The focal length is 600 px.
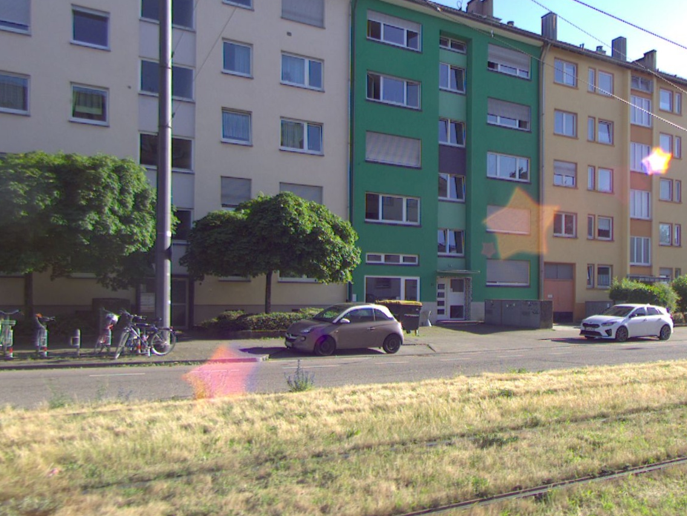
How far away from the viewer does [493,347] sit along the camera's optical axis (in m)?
19.2

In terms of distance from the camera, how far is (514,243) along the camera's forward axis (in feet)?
106

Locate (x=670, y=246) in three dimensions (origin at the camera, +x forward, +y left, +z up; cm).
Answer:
(3812, -2198, 79)

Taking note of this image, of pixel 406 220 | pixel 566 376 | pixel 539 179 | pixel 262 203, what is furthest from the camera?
pixel 539 179

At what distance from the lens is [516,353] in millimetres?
16229

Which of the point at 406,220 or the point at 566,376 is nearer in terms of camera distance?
the point at 566,376

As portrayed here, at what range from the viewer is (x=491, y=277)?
31839 millimetres

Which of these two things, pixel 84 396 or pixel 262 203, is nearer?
pixel 84 396

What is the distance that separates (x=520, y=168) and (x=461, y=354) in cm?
1984

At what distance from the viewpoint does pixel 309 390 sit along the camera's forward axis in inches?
314

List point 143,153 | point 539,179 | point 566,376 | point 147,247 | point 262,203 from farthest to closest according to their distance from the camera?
point 539,179 > point 143,153 > point 262,203 > point 147,247 > point 566,376

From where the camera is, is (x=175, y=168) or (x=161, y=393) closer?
(x=161, y=393)

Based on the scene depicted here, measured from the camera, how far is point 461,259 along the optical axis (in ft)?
103

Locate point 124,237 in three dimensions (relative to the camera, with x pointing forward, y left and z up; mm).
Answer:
(17956, 6254, 549)

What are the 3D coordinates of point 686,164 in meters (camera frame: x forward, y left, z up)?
(39.11, -23.59, 6.19)

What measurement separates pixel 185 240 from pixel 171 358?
315 inches

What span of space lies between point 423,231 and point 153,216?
14679 millimetres

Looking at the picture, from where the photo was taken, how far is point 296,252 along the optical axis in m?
20.9

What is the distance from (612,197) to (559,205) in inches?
181

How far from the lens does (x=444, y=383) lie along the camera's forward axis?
8379 millimetres

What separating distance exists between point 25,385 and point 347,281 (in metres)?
18.2

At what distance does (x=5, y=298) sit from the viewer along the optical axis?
881 inches

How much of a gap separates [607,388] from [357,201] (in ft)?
69.7
